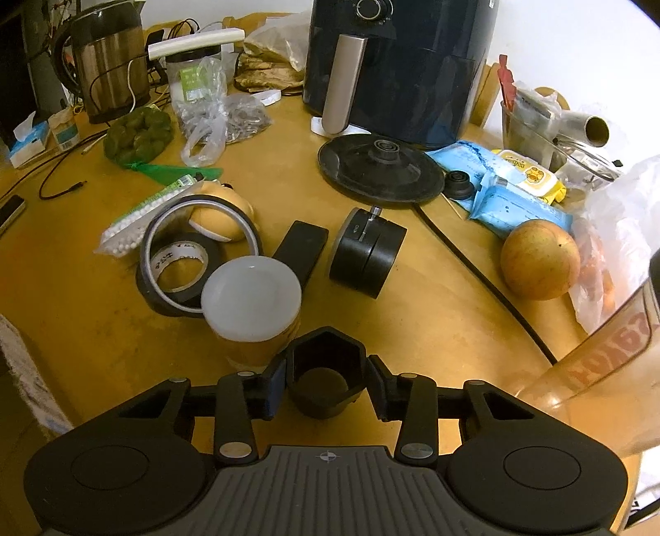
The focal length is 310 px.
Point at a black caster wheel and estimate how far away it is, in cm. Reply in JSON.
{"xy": [366, 257], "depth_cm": 20.4}
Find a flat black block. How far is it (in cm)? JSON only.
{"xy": [303, 249], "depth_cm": 24.5}
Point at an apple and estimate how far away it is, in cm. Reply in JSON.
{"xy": [538, 259], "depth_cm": 22.0}
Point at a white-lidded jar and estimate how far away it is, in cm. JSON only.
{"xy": [251, 303], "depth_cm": 15.7}
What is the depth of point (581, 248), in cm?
25.0
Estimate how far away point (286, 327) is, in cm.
15.3
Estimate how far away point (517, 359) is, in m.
0.22
